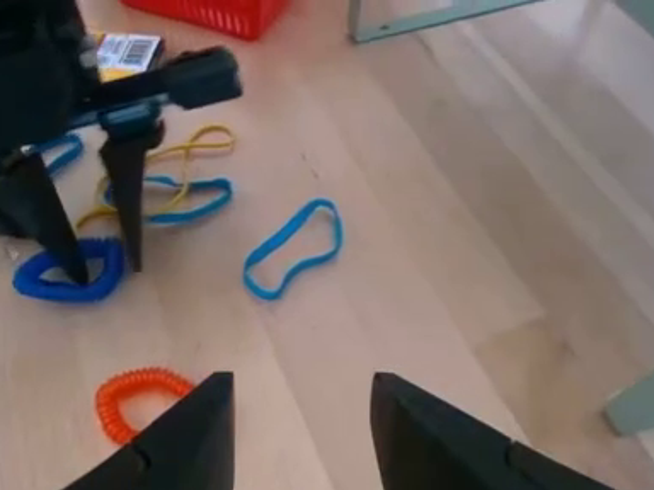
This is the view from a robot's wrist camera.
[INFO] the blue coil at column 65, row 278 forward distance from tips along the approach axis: 18.6 centimetres
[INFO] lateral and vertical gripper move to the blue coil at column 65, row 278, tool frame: 11.4 centimetres left, 3.5 centimetres down
